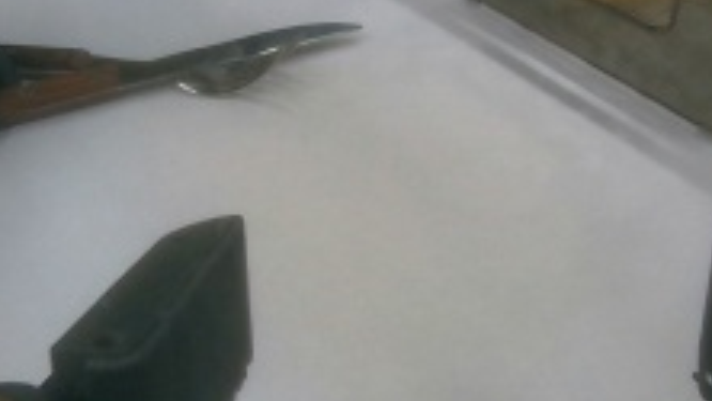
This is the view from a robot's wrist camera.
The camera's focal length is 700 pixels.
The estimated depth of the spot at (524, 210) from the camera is 23.7 cm.
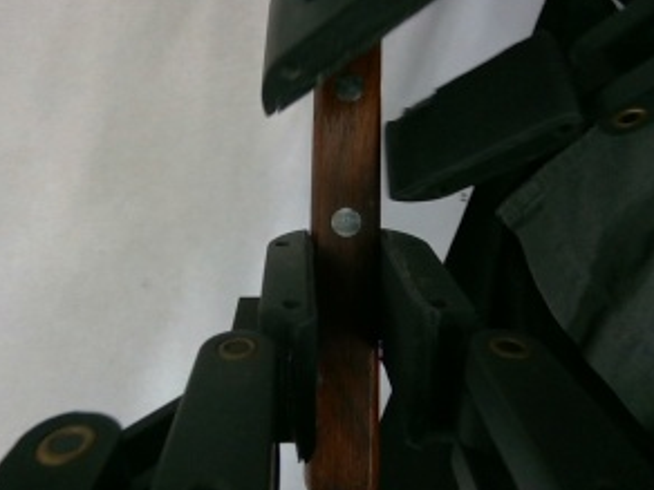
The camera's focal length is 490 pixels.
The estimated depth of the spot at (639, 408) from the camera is 23.3 cm.
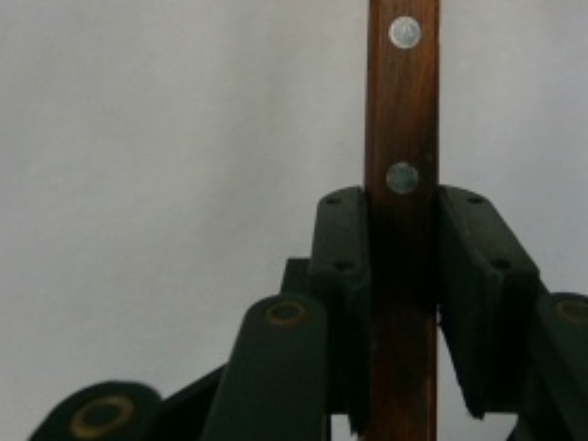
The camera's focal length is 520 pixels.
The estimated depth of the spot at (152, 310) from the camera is 14.6 cm.
